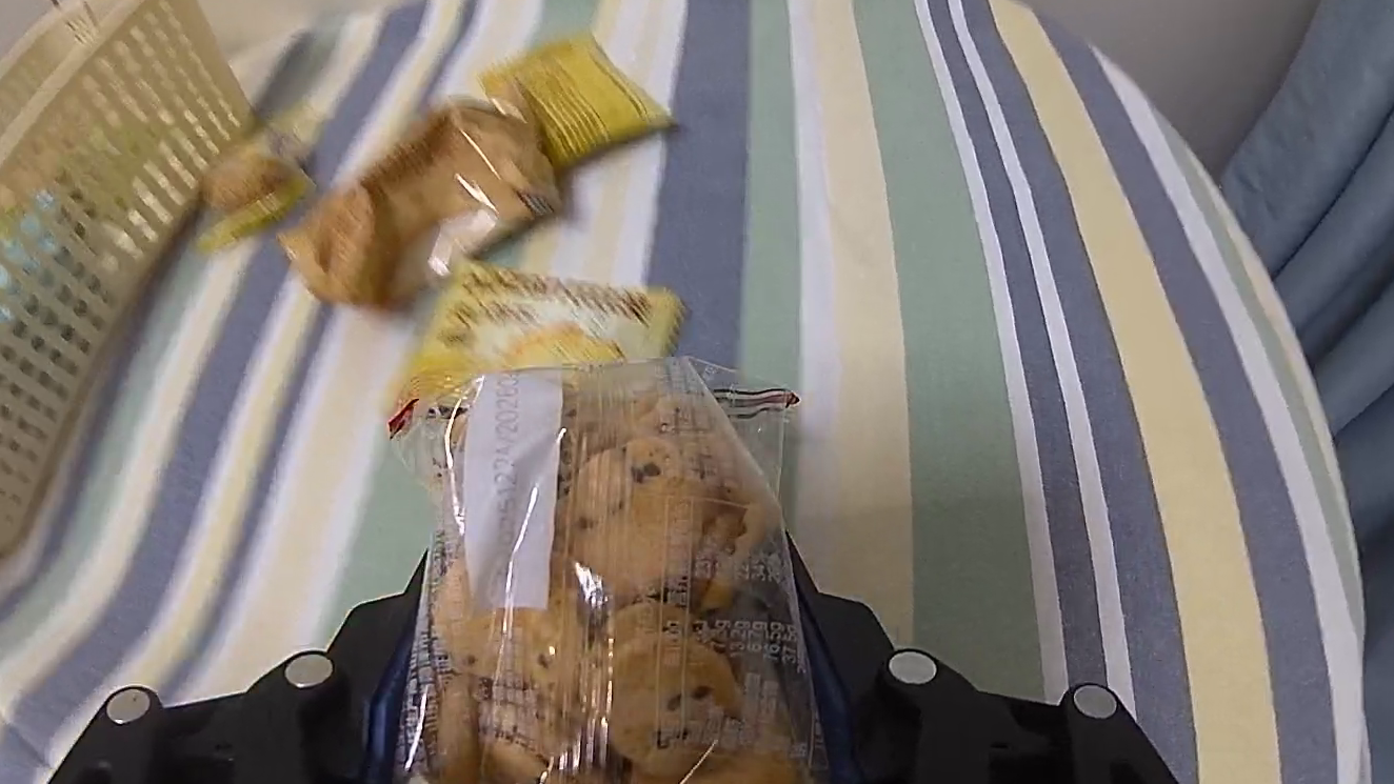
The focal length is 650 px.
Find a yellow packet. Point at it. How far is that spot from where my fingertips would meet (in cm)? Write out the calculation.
Where the fingertips would meet: at (615, 558), depth ≈ 12.9 cm
Yellow packet: at (498, 317), depth ≈ 19.3 cm
Ahead = object depth - fingertip depth = 19.3 - 12.9 = 6.4 cm
Right of the fingertips ≈ -3.5 cm
Down from the fingertips ≈ -5.5 cm
Total distance = √(ahead² + right² + down²) = √(6.4² + (-3.5)² + (-5.5)²) = 9.1 cm
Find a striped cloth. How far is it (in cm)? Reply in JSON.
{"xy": [1060, 449], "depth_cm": 15.5}
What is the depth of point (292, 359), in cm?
20.7
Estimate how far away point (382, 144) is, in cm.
25.1
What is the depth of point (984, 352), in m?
0.173
